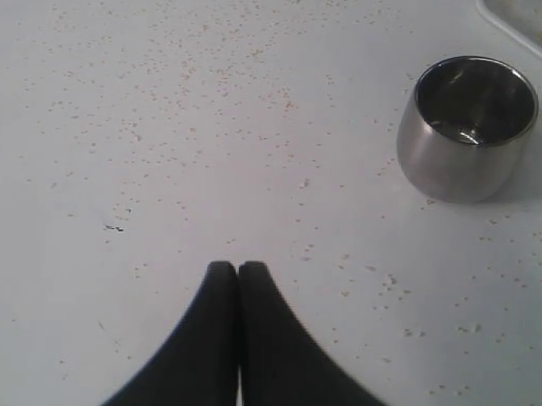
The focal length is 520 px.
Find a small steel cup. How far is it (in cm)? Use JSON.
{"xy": [469, 116], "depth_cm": 34.1}
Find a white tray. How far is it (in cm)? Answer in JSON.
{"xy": [526, 3], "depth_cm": 42.8}
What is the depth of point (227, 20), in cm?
47.3
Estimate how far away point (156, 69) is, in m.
0.452
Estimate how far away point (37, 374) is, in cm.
32.3
